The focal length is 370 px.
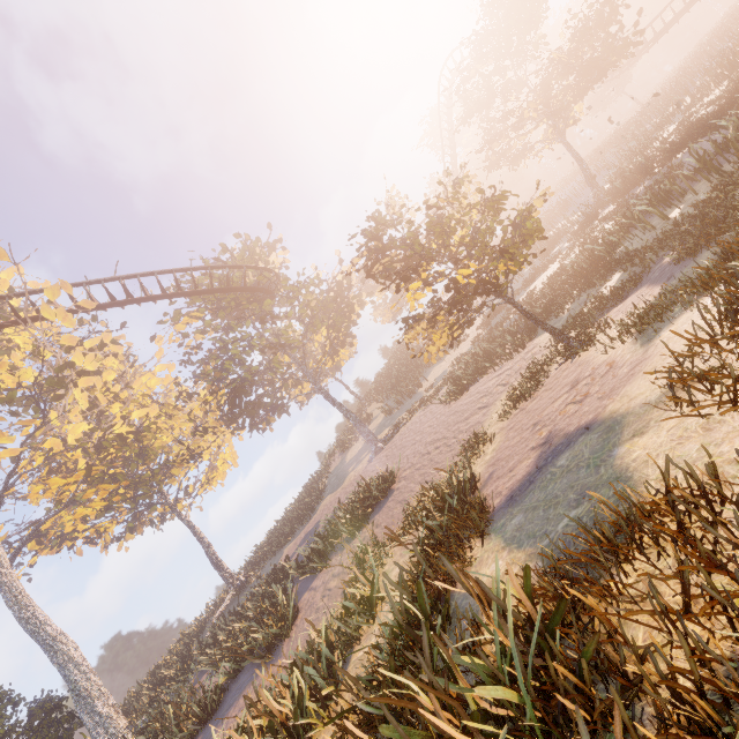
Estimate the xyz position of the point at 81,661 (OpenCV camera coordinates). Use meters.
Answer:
(-14.44, 14.61, 18.52)

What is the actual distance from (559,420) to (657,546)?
503 centimetres

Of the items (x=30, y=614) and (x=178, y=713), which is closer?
(x=178, y=713)

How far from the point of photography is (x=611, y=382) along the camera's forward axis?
6.82 metres

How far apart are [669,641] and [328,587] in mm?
11750

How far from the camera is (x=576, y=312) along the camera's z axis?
13.0 metres

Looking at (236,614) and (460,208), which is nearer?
(460,208)

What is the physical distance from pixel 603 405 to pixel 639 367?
33.8 inches

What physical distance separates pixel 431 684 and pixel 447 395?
1729 cm

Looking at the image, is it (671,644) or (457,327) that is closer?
(671,644)

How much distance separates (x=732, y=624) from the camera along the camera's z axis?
2.08 m

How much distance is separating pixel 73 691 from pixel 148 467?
15.0 metres

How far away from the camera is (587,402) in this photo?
7.14 meters

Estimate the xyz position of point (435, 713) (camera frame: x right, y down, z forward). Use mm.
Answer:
(496, 2568, 2762)

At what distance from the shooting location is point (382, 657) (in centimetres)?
504

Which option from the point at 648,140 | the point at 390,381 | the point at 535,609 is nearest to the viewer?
the point at 535,609

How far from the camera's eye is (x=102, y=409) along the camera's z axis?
28516mm

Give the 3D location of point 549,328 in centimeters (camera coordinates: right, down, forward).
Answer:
(533, -122, 1097)

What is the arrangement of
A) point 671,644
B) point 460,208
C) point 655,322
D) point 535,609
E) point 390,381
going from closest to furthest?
point 671,644
point 535,609
point 655,322
point 460,208
point 390,381

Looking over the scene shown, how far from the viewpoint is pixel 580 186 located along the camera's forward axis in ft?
125

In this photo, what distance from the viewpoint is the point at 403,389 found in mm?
32219

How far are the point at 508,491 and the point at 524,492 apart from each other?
2.48 ft

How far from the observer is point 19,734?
17.4 m
